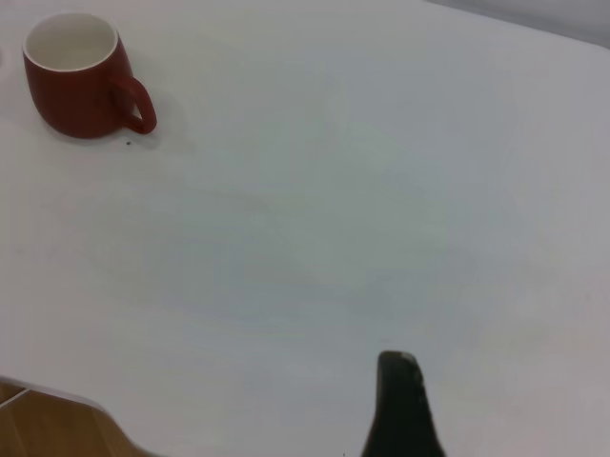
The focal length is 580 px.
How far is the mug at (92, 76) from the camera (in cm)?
54.0
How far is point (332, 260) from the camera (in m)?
0.53
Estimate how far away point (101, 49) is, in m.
0.55
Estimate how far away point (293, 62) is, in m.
0.65
